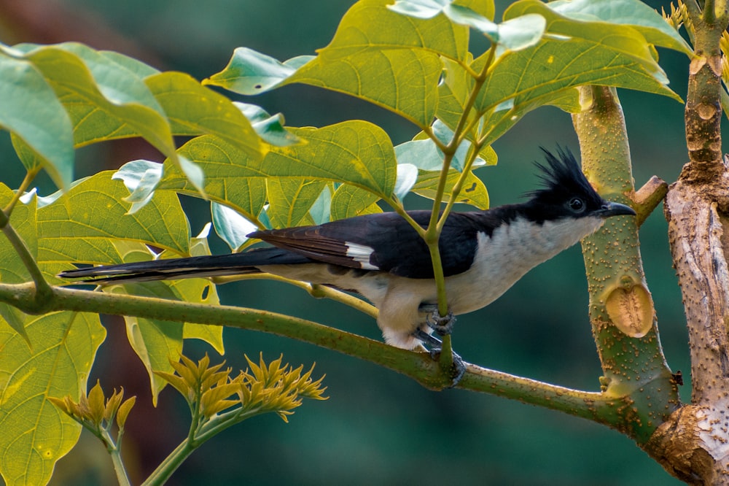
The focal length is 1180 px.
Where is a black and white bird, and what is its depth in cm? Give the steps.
Location: (405, 254)
Edge pixels: (60, 276), (633, 214)
Size in the image = sqrt((633 - 60)^2 + (276 - 214)^2) = 576 px
Real size: about 32.0 cm
Distance from the camera = focal length * real size / size in the image = 1180 * 32.0 / 576 = 65.6 cm
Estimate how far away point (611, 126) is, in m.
0.599
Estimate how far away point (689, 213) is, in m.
0.563
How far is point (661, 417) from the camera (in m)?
0.549
